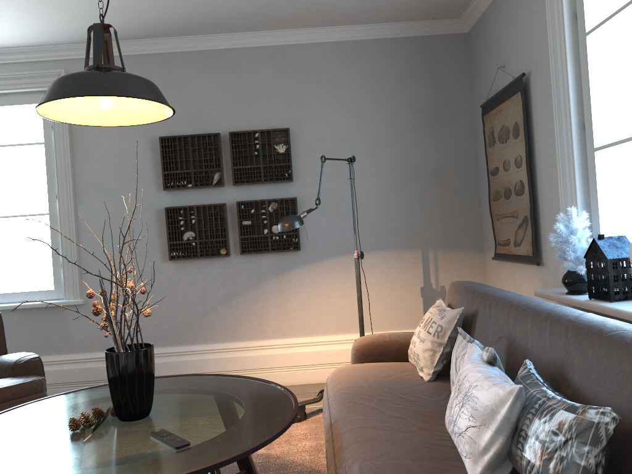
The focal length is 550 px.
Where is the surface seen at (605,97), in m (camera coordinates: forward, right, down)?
(2.52, 1.33, -0.62)

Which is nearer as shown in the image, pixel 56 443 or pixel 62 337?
pixel 56 443

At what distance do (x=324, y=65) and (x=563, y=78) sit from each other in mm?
1990

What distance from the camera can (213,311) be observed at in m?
4.27

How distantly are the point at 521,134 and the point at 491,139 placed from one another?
1.73ft

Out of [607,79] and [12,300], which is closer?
[607,79]

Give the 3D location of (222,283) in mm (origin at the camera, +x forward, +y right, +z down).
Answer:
(4272, -730, 391)

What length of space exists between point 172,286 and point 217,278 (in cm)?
36

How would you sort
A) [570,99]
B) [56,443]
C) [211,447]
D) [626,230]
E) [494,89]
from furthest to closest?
[494,89], [570,99], [626,230], [56,443], [211,447]

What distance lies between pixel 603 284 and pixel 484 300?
1.59ft

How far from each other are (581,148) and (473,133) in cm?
161

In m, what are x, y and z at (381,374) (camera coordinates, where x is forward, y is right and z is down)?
(2.67, 0.32, 0.69)

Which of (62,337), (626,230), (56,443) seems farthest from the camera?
(62,337)

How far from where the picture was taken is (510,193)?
355 cm

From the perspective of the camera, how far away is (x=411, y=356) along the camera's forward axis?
2814mm

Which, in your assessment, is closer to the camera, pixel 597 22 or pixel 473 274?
pixel 597 22

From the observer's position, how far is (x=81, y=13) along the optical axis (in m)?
3.68

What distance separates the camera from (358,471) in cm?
164

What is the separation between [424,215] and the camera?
4294 mm

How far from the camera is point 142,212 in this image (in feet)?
14.0

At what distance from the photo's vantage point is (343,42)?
14.1 ft

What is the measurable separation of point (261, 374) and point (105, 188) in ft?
6.19

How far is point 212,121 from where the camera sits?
428 centimetres
